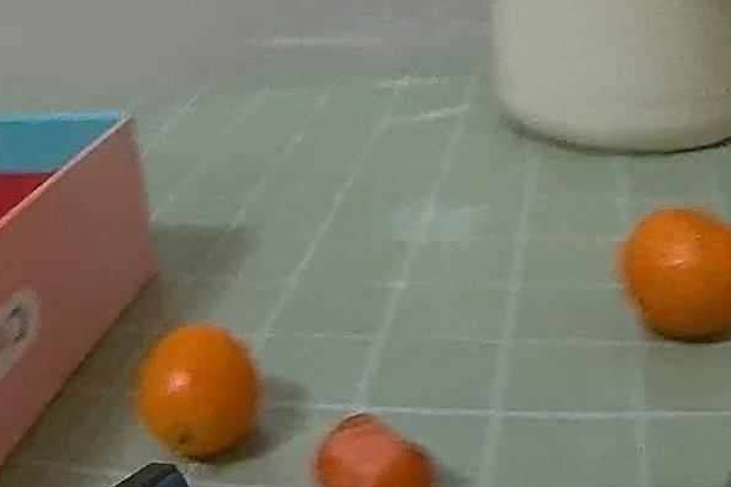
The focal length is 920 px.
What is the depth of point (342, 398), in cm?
24.1
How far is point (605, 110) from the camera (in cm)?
38.0
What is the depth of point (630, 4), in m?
0.356
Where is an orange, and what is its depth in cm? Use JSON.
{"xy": [681, 262], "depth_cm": 24.5}
